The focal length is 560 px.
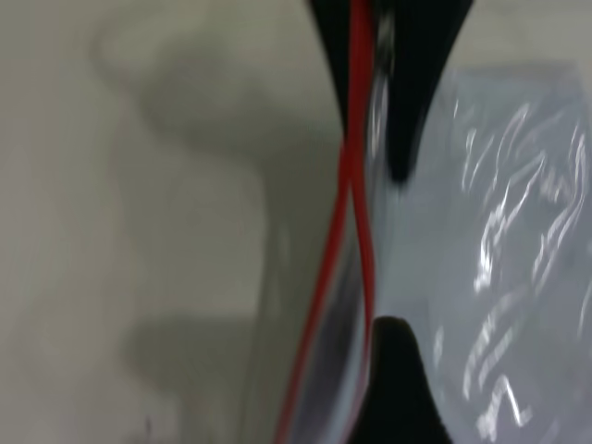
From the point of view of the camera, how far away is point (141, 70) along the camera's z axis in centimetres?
30.1

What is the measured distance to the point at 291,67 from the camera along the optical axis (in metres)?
0.311

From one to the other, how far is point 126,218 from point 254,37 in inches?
4.74

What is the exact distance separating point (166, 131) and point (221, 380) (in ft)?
0.424

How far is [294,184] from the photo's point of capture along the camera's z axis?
29.9cm

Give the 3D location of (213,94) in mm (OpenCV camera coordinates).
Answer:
(-47, -71, 301)

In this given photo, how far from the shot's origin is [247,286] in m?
0.285

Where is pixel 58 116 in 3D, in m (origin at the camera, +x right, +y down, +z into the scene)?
(-0.124, -0.058, 0.292)

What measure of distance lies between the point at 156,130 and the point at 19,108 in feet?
0.225

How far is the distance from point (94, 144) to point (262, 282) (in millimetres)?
111

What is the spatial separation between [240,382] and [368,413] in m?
0.197

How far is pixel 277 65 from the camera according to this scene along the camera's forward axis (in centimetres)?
31.0

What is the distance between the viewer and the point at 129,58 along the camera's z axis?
0.302 meters

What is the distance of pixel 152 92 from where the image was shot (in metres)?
0.299

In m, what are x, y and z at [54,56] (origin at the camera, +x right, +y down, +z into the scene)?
(-0.129, -0.089, 0.297)

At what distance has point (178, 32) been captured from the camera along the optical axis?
307 mm

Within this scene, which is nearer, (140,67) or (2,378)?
(2,378)

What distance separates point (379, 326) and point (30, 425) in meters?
0.211

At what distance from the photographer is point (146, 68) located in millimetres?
301
